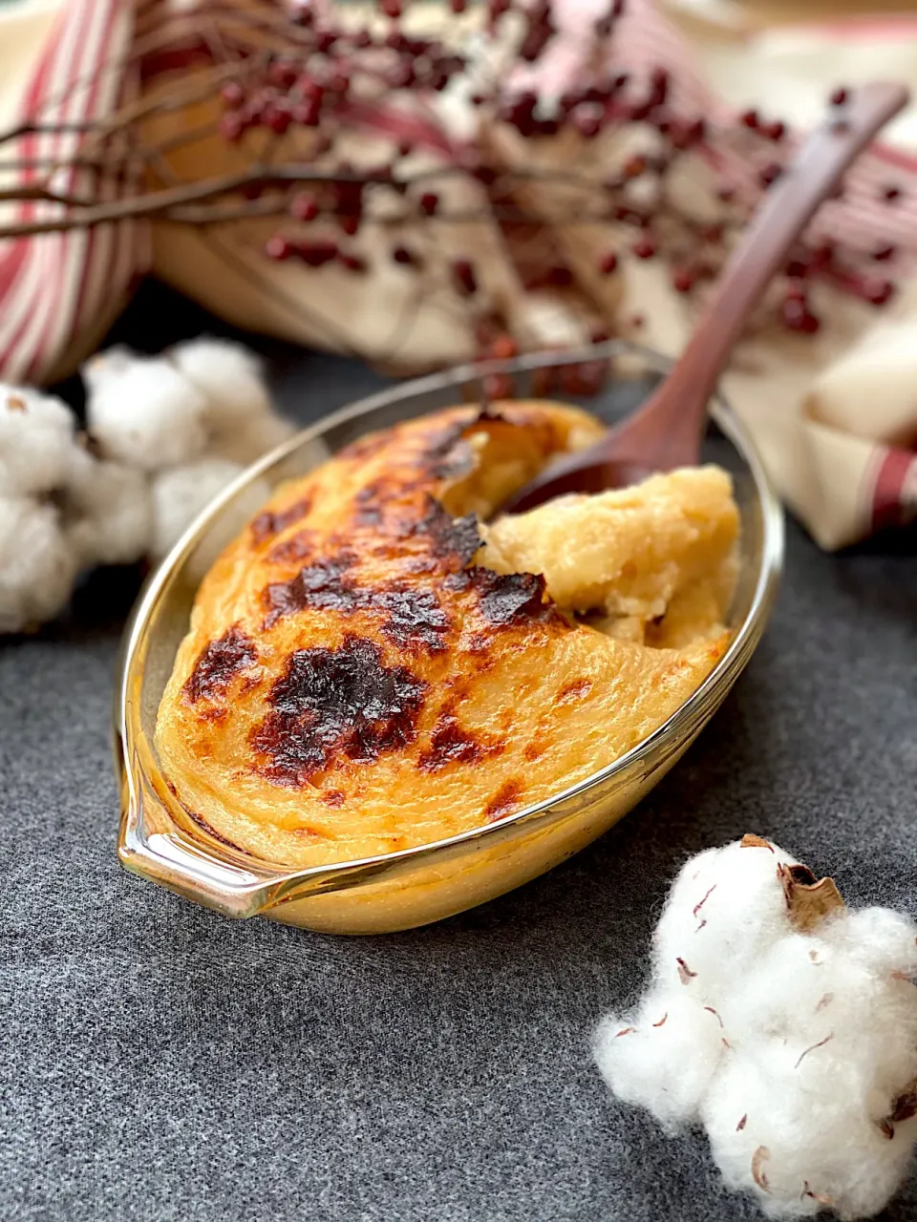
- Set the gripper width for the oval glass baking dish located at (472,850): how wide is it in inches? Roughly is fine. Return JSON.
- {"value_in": 5}
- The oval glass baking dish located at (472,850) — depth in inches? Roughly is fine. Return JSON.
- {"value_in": 17}
